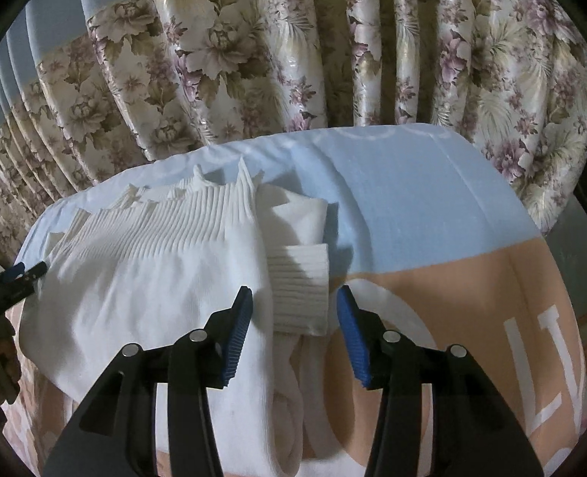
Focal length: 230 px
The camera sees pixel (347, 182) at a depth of 0.231 metres.
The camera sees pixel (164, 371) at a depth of 0.064 metres.
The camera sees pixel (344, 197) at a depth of 0.218 metres.
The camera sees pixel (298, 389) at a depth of 0.122 metres.
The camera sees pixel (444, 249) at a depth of 0.169 metres.
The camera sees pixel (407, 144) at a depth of 0.264 metres.
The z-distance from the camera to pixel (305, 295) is 0.147 metres.
